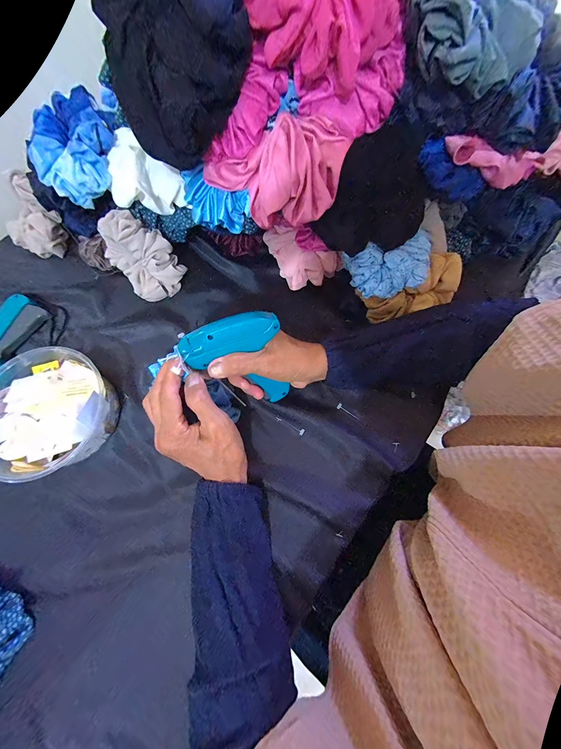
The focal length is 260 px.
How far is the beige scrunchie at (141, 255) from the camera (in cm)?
35.4
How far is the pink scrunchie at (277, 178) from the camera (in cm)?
25.0
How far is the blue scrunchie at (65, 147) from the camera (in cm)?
31.0
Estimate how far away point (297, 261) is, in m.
0.34
